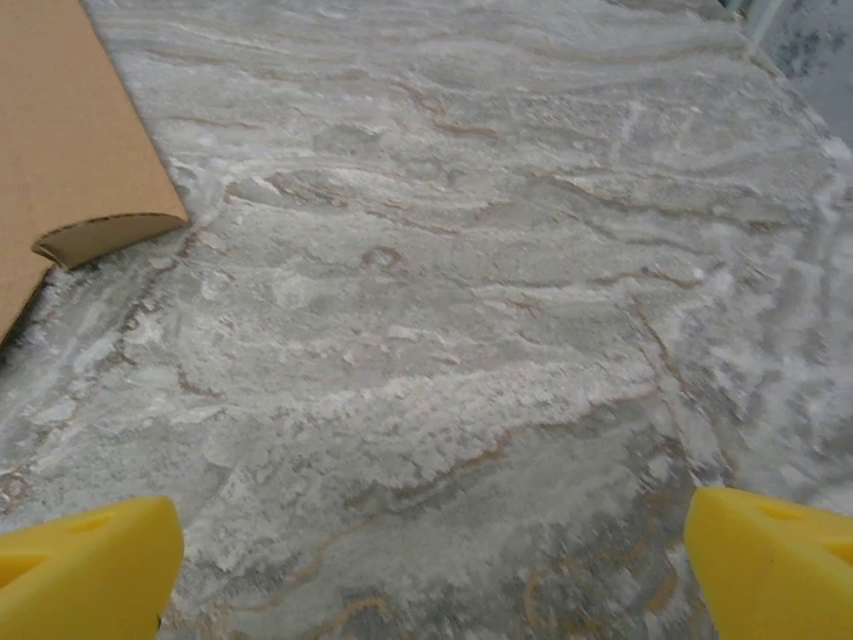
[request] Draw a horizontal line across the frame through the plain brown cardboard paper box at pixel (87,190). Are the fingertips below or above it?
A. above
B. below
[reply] B.
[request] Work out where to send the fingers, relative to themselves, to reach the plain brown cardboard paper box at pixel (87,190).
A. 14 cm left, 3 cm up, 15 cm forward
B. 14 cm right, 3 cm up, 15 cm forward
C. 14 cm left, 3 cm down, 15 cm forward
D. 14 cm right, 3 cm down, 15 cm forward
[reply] A.
